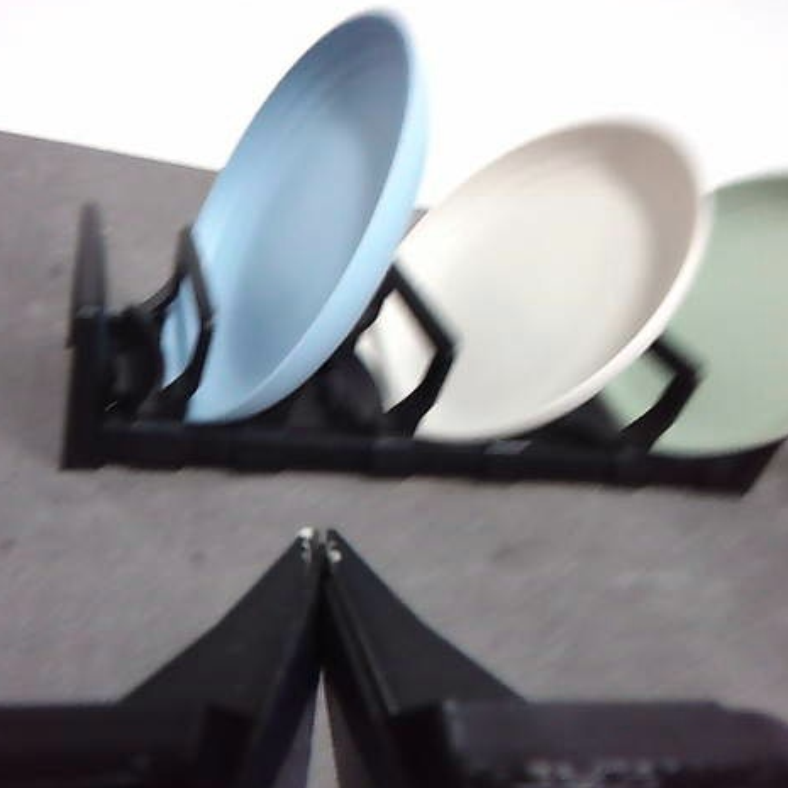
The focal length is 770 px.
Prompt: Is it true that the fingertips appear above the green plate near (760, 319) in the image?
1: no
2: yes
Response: 1

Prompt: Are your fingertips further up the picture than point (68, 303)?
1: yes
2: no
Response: 2

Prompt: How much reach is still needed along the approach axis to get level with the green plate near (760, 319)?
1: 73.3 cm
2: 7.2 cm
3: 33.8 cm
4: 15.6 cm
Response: 3

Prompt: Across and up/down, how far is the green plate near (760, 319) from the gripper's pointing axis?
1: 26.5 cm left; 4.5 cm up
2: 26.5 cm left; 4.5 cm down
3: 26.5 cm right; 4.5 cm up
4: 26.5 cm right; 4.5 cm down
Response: 4

